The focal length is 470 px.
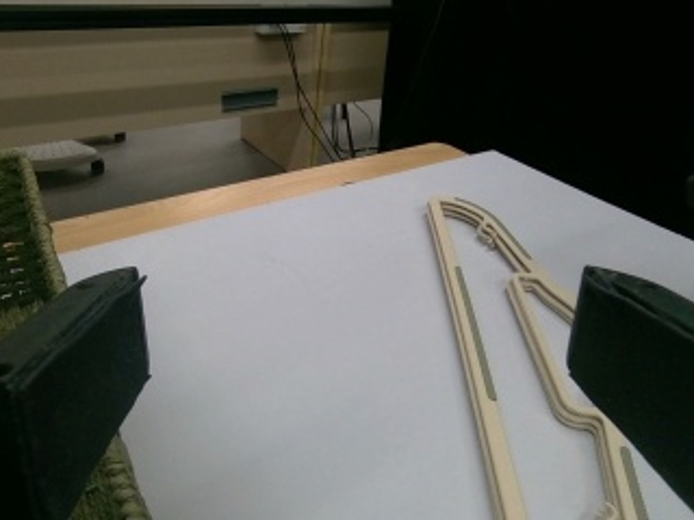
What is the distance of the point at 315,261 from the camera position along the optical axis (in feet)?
1.452

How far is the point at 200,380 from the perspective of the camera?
31.1cm

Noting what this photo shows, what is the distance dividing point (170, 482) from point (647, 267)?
1.599 feet

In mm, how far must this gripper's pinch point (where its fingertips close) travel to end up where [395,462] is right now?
204

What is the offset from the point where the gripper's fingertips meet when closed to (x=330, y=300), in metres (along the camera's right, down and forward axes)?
(-0.015, 0.026, 0.284)

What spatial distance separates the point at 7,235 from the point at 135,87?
1189 millimetres

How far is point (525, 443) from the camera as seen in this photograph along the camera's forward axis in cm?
30.7

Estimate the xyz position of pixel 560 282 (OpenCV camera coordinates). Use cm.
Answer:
(20.1, 2.2, 46.2)

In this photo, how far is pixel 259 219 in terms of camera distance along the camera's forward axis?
0.492 metres

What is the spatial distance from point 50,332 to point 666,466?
0.319ft

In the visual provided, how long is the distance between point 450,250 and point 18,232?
0.367 m

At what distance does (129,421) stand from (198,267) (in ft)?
0.538

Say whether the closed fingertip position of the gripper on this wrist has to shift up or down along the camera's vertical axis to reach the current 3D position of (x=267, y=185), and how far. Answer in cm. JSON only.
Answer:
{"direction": "up", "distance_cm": 10.4}

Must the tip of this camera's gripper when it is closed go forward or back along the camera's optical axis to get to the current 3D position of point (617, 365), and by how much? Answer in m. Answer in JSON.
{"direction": "back", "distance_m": 0.027}

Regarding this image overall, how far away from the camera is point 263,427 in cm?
28.8

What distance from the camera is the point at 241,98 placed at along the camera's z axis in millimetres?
1547

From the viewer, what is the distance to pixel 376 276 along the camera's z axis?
435mm

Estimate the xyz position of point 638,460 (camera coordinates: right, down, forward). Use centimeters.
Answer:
(18.2, 12.6, 30.9)

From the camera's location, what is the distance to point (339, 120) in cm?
201.1

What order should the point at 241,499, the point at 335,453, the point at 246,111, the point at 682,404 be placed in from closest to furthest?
the point at 682,404 < the point at 241,499 < the point at 335,453 < the point at 246,111

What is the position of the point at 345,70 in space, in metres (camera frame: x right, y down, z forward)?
(-0.007, -0.693, 1.719)

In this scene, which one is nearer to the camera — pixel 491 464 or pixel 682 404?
pixel 682 404

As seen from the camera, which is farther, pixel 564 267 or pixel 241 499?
pixel 564 267

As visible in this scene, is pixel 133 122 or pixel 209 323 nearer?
pixel 209 323

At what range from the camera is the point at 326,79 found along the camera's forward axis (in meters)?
1.688

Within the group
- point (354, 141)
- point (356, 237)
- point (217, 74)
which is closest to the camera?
point (356, 237)
